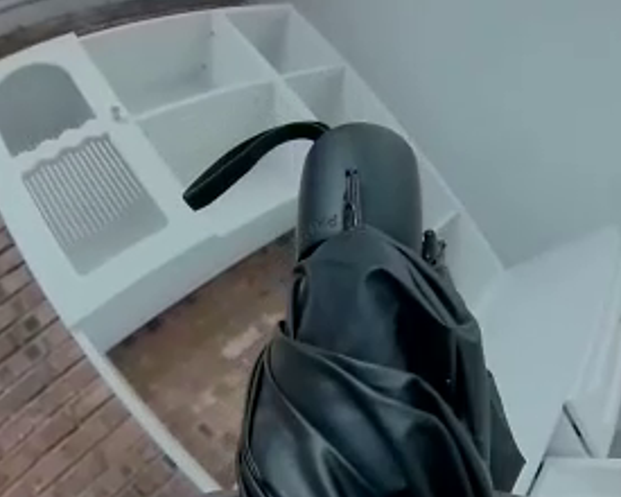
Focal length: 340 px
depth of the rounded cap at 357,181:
11.2 cm
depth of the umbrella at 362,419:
6.8 cm
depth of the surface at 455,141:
113.3 cm
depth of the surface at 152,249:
56.3 cm
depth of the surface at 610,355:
42.0 cm
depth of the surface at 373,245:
9.0 cm
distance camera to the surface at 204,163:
98.1 cm
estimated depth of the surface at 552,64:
83.5 cm
